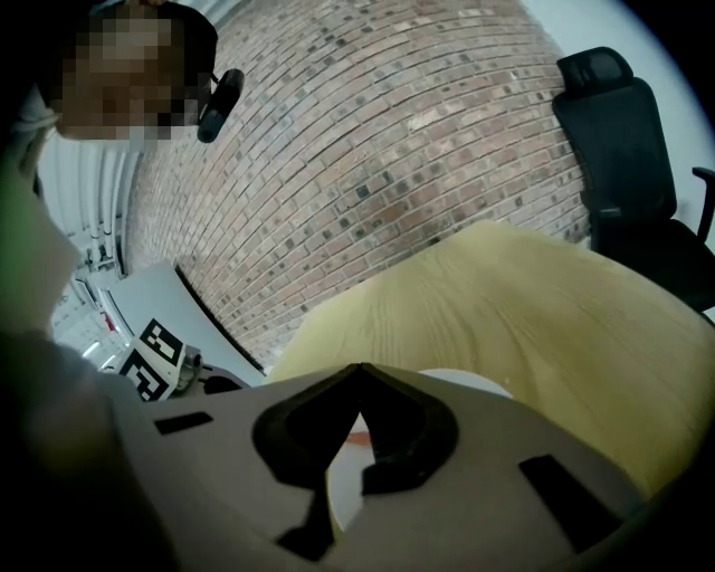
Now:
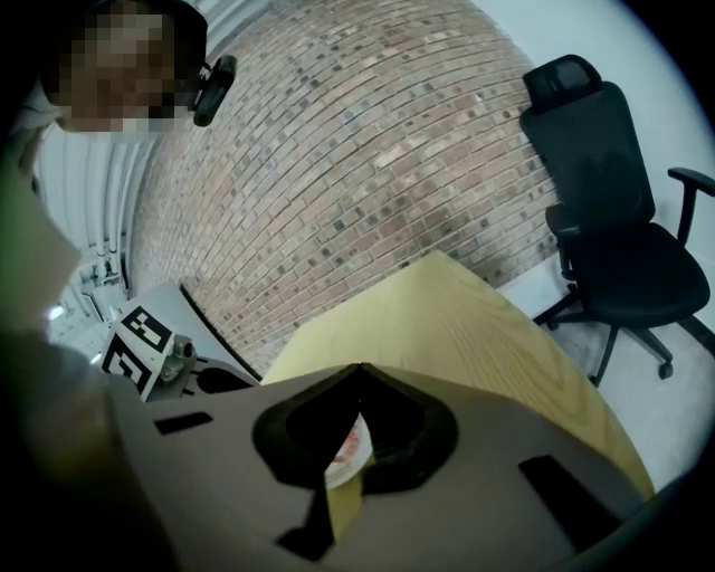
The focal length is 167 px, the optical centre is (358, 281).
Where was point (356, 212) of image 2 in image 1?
[384, 177]
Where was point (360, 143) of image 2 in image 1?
[392, 103]
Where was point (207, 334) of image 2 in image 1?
[204, 321]
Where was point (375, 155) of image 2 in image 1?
[409, 117]
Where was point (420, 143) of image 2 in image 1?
[457, 110]
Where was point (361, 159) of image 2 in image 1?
[392, 119]
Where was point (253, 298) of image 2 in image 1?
[255, 278]
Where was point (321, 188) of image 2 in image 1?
[343, 148]
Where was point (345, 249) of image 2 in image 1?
[368, 220]
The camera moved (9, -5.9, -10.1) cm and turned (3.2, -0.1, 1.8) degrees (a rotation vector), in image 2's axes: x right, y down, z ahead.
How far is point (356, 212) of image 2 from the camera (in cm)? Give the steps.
In image 1: (384, 177)
Lens distortion: too large to triangulate
Depth by eye ≈ 66.0 cm
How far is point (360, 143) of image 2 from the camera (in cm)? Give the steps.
In image 1: (392, 103)
Lens distortion: too large to triangulate
Depth by eye ≈ 54.7 cm
